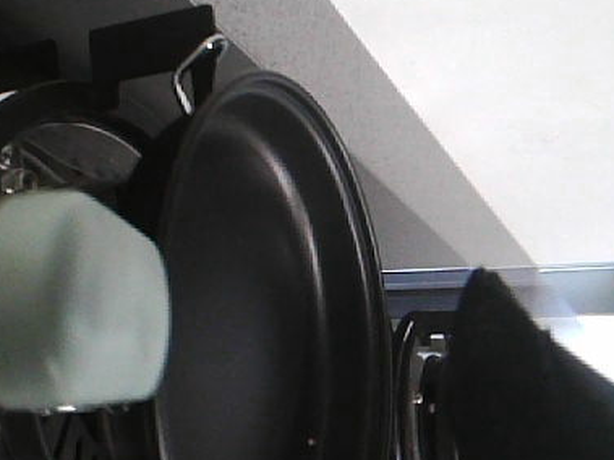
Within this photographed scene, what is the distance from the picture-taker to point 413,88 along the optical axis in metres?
0.69

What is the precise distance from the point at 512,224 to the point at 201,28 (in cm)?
88.2

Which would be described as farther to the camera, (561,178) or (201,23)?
(561,178)

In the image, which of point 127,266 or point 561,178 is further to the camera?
point 561,178

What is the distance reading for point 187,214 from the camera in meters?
0.25

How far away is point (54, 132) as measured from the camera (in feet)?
0.84

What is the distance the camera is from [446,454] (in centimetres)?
58.9

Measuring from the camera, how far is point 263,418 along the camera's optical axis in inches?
11.36

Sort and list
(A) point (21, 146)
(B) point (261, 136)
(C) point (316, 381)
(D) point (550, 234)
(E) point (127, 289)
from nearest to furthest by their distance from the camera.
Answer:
(E) point (127, 289), (A) point (21, 146), (B) point (261, 136), (C) point (316, 381), (D) point (550, 234)

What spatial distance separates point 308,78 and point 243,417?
28.1 cm

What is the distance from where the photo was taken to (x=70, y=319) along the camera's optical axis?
10.9 cm

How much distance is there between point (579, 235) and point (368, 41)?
24.41 inches

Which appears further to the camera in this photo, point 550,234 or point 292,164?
point 550,234

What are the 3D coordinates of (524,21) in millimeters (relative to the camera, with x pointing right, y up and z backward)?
(154, 149, -572)

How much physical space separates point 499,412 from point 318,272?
21.2 cm

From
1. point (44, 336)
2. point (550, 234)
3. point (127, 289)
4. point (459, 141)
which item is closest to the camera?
point (44, 336)

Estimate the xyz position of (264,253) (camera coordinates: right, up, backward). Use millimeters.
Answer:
(-15, -9, -291)

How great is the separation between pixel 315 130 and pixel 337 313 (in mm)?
76

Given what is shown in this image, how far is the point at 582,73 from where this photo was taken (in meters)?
0.65

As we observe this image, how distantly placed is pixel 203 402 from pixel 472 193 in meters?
0.71

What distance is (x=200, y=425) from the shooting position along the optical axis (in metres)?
0.25

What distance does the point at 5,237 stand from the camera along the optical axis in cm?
10.7

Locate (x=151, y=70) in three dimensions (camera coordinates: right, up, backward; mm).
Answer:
(-53, 54, -264)
